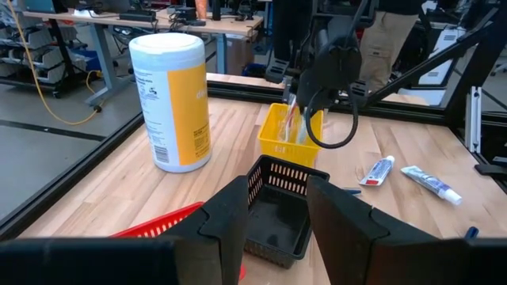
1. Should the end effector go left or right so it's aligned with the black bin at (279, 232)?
The answer is right.
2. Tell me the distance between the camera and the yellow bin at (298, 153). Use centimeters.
The depth is 45.7 centimetres.
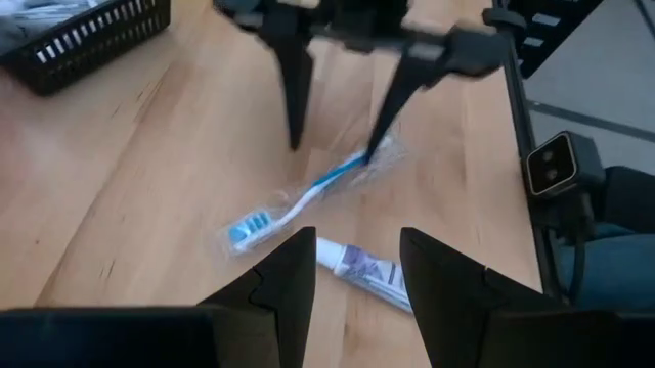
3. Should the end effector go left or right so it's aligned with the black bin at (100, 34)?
The answer is left.
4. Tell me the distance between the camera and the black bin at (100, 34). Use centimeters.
The depth is 25.7 centimetres.
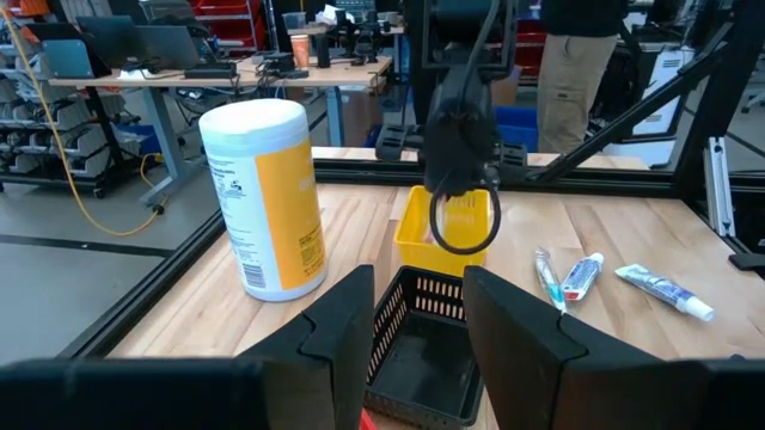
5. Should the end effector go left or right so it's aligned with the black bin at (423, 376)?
The answer is right.
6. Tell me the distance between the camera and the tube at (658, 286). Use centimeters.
The depth is 43.3 centimetres.
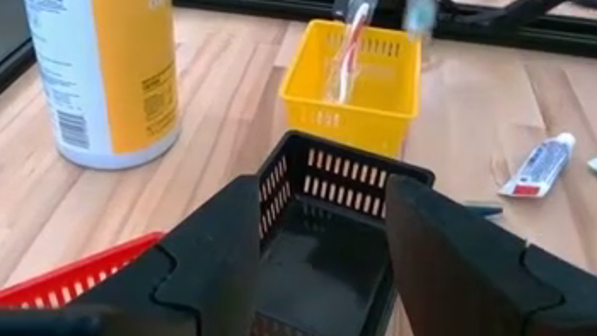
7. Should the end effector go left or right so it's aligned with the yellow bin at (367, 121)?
The answer is right.
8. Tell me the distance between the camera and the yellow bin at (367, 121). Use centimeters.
The depth is 45.2 centimetres.
